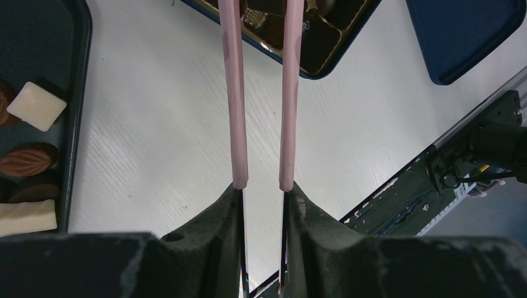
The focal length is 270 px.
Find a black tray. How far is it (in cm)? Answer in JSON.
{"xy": [45, 26], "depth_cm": 20.0}
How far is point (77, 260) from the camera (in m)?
0.032
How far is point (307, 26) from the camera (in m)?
0.224
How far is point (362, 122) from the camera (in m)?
0.332
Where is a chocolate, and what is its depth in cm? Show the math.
Position in the image: (32, 158)
Opposite edges: (26, 144), (31, 175)
Apparent size = √((31 - 26)² + (175 - 144)²) = 31 px
Real size ≈ 2.4 cm
Distance = focal length · real size / apparent size = 270 · 2.4 / 31 = 20.9 cm
